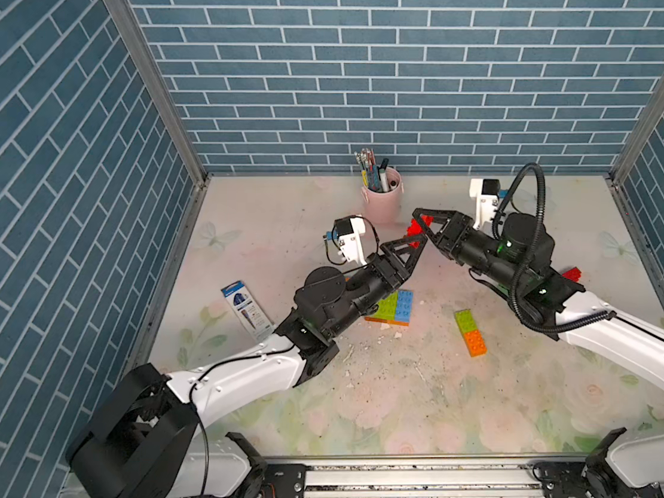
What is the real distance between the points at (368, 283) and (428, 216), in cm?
15.5
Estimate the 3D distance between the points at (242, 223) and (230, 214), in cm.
4.6
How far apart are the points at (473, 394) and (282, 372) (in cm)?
44.5
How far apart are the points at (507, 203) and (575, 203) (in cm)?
57.6
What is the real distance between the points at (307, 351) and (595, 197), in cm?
93.2
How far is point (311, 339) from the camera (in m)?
0.633
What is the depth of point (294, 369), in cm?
58.4
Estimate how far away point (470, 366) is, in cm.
89.8
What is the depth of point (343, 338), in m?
0.928
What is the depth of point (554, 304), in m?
0.594
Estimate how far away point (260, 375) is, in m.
0.535
